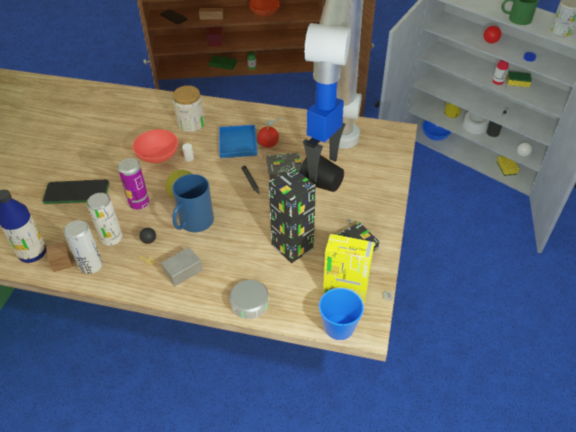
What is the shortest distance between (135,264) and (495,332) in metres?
1.323

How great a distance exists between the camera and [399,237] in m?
1.429

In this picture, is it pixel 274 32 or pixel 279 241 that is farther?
pixel 274 32

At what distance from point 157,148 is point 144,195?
22.1 cm

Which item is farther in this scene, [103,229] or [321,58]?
[103,229]

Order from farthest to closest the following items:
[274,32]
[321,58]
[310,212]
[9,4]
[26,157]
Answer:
[9,4] > [274,32] > [26,157] > [310,212] > [321,58]

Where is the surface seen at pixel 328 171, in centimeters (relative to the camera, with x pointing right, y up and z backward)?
(9.0, 9.8, -130.7)

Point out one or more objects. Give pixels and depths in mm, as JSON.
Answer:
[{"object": "block", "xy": [182, 266], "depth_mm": 1327}, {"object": "ball", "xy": [148, 235], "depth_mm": 1395}]

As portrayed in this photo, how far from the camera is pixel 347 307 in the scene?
125.6 centimetres

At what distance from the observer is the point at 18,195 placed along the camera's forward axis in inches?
60.50

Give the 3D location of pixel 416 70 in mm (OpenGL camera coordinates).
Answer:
(553, 627, -2559)

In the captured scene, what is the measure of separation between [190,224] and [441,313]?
1.111 m

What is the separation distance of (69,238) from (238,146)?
0.563 metres

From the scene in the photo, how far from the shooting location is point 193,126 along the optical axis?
5.524ft

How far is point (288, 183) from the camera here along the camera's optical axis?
1.256 metres

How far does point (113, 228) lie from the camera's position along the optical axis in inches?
54.42

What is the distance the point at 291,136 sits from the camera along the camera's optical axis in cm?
168.8

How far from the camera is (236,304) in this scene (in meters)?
1.261
